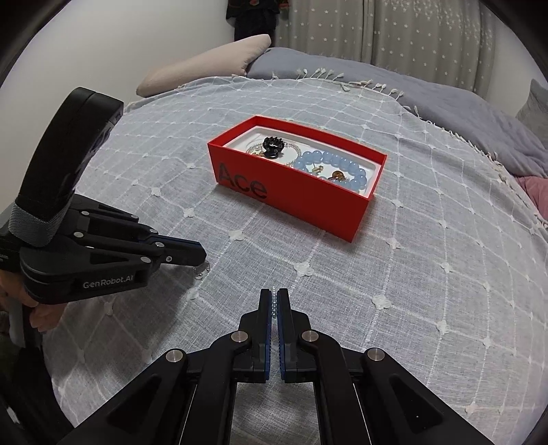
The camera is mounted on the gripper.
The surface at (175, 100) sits 0.54 m from the camera.
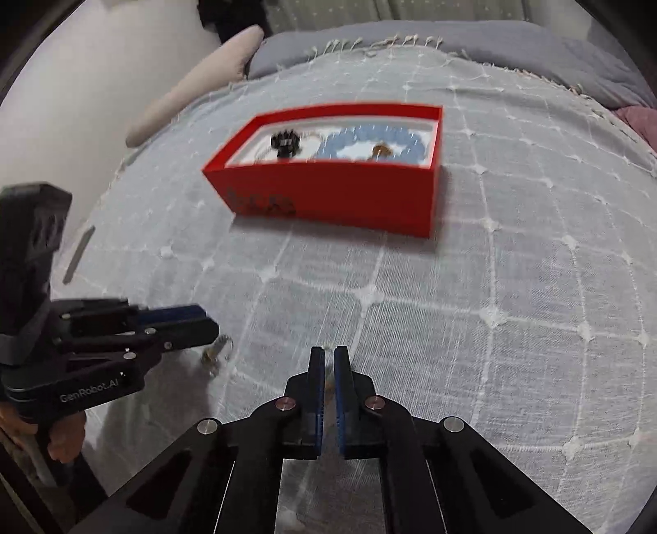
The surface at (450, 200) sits 0.17 m from the camera.
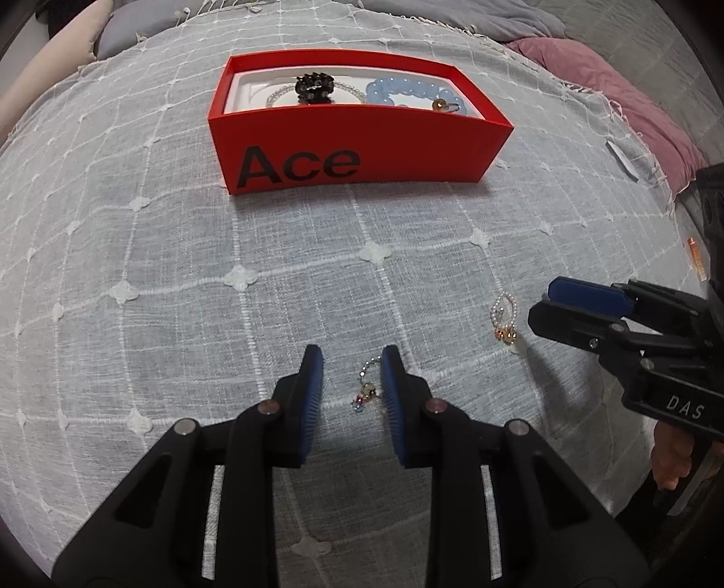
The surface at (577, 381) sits 0.13 m from the camera.
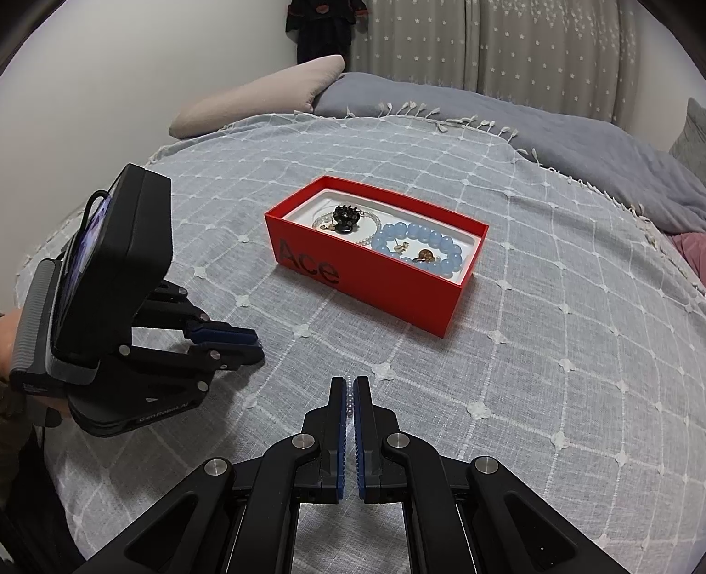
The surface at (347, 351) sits 0.21 m from the camera.
